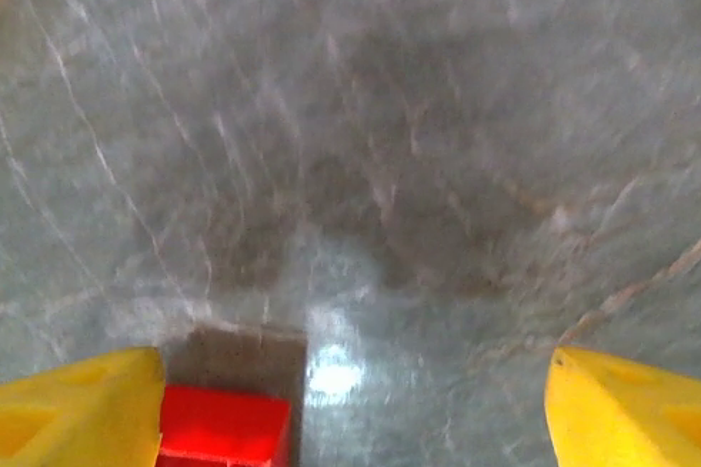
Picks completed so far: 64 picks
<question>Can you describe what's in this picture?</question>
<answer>Two pointed gripper fingers reach in over a shiny grey, veined surface, with a block near the left one and a bright reflection beside it.</answer>
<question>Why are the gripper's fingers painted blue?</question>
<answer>The gripper's fingers aren't blue; they are yellow.</answer>
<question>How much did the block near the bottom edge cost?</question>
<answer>I can't tell what the block cost from a photo.</answer>
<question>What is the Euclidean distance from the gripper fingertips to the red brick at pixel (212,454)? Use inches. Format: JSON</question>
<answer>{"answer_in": 1.4}</answer>
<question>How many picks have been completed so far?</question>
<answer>64 picks</answer>
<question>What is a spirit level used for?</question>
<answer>A spirit level is used to check whether a surface is perfectly horizontal or vertical.</answer>
